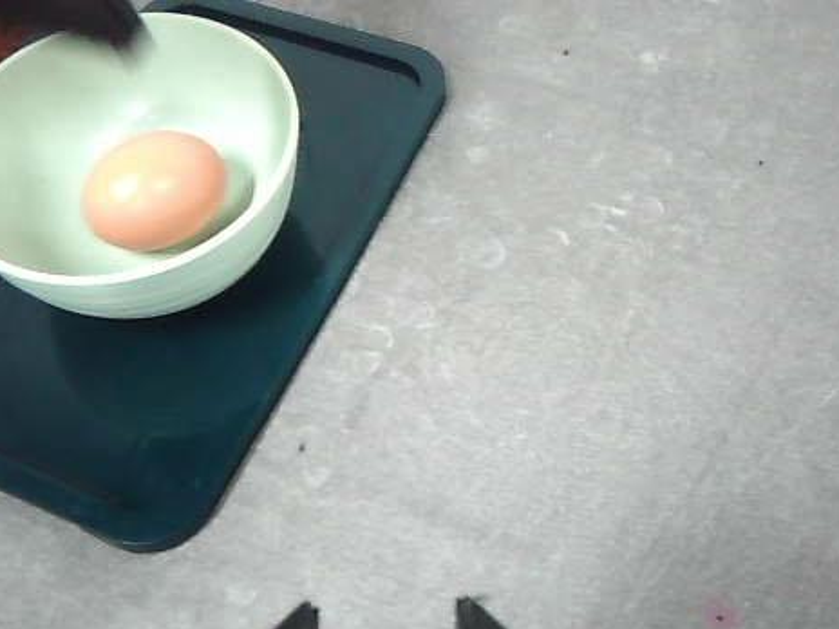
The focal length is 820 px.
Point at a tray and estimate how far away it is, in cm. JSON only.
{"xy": [122, 425], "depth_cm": 31.3}
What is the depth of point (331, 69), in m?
0.39
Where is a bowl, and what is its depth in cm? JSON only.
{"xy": [20, 140], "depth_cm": 32.9}
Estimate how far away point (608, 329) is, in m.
0.33
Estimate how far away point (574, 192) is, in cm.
35.9
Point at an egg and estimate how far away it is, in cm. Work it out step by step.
Pixel: (154, 190)
Endpoints: (88, 223), (221, 157)
Span in the image = sqrt((221 - 88)^2 + (223 - 157)^2) = 148 px
Actual span ≈ 5.9 cm
Distance = focal length * actual span / span in the image = 820 * 5.9 / 148 = 32.7 cm
